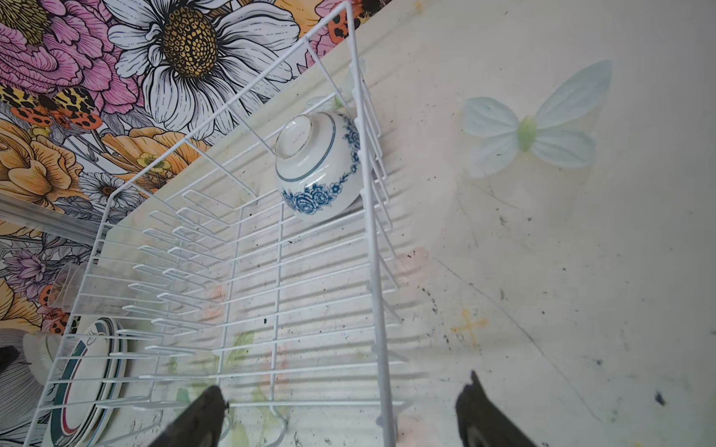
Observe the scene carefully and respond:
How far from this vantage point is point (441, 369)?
20.7 cm

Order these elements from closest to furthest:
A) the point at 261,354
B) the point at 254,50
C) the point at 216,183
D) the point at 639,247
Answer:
the point at 639,247 → the point at 261,354 → the point at 254,50 → the point at 216,183

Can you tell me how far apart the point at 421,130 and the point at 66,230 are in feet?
3.07

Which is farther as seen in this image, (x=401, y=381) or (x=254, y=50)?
(x=254, y=50)

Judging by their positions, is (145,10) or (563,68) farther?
(145,10)

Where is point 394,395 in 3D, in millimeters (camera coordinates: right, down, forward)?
(28, 127, 216)

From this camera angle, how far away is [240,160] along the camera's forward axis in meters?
0.48

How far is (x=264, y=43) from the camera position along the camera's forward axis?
0.45 m

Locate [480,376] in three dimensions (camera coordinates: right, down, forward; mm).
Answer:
(84, 100, 194)

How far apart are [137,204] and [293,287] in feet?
2.13

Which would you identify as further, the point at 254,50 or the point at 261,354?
the point at 254,50

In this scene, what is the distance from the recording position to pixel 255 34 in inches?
17.26

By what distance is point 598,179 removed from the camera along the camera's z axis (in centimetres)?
20.7

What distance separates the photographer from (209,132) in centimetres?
56.4

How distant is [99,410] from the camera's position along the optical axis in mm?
369

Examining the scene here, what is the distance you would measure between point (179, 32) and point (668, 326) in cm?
60.0

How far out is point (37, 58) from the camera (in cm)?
41.3

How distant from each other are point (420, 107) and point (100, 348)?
0.62 m

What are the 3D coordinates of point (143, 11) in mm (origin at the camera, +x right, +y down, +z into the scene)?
(-302, -279, 392)

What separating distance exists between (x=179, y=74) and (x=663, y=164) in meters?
0.60

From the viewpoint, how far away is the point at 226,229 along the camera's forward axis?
42.7 cm

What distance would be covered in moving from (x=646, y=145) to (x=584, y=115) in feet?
0.14

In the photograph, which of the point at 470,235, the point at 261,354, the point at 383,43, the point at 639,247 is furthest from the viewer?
the point at 383,43
